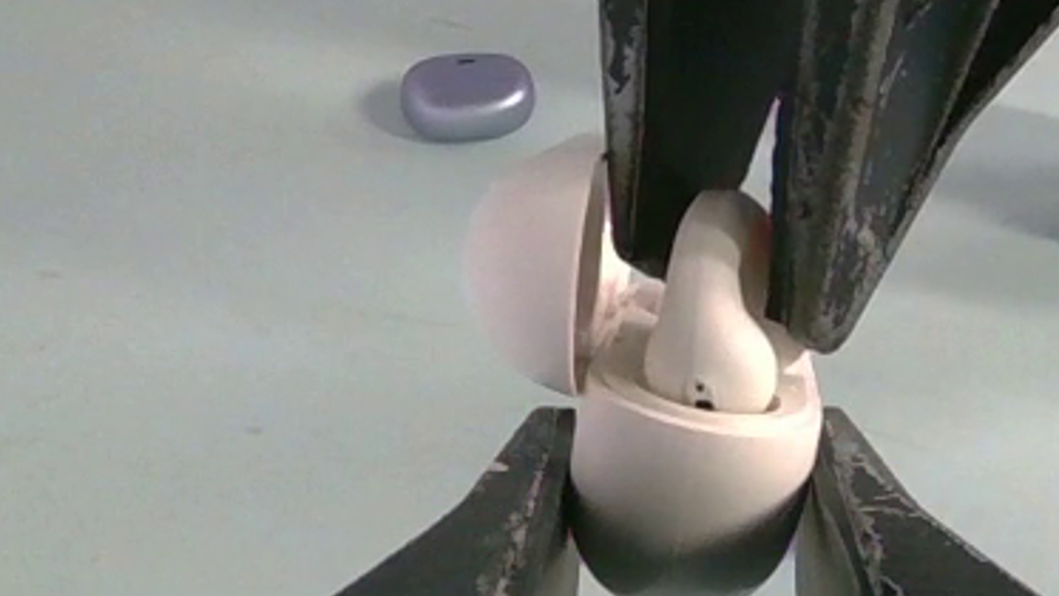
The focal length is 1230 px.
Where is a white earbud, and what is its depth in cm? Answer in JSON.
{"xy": [682, 370], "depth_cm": 11.4}
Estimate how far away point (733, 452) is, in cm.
11.2
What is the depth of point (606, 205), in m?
0.125
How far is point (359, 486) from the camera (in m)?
0.458
